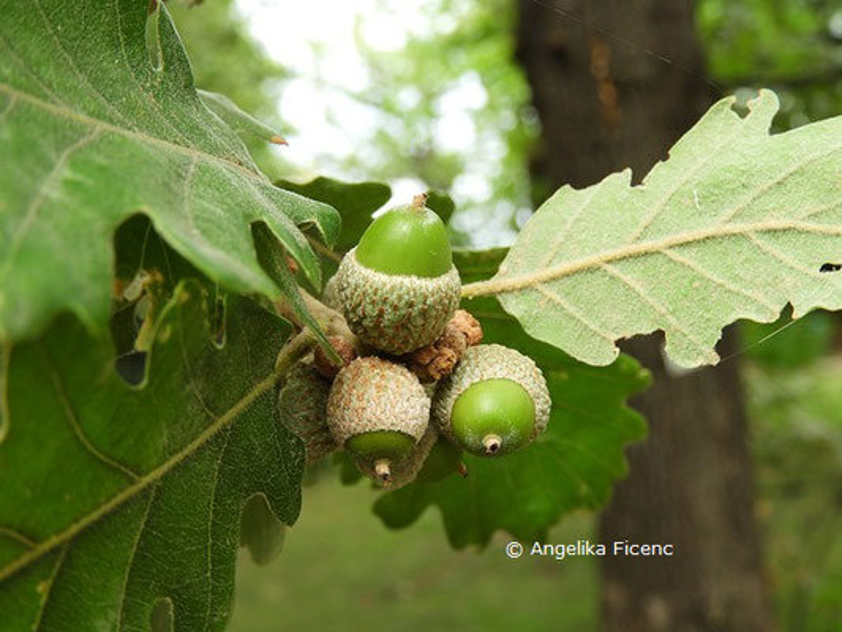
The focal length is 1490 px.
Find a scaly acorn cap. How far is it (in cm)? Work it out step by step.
Pixel: (395, 305)
Opposite edges: (338, 296), (452, 315)
Span in the image = sqrt((452 - 338)**2 + (315 - 296)**2) = 116 px
Real span ~ 1.7 cm
Distance = focal length * real span / span in the image = 1490 * 1.7 / 116 = 21.8 cm
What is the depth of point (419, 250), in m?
0.221
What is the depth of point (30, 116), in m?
0.185
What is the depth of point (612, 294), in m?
0.238
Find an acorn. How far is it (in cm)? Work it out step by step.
Pixel: (400, 280)
Opposite edges: (384, 349), (419, 196)
Span in the image = sqrt((419 - 384)**2 + (349 - 196)**2) = 157 px
Real span ~ 2.3 cm
Distance = focal length * real span / span in the image = 1490 * 2.3 / 157 = 21.8 cm
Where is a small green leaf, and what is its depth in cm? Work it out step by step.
Pixel: (545, 462)
Opposite edges: (457, 547), (621, 357)
Span in the image = sqrt((621 - 457)**2 + (547 - 357)**2) = 251 px
Real span ~ 5.1 cm
Distance = focal length * real span / span in the image = 1490 * 5.1 / 251 = 30.3 cm
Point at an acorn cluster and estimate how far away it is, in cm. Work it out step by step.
Pixel: (413, 364)
Opposite edges: (372, 225), (441, 477)
Span in the image = sqrt((441 - 372)**2 + (477 - 225)**2) = 261 px
Real span ~ 3.9 cm
Distance = focal length * real span / span in the image = 1490 * 3.9 / 261 = 22.3 cm
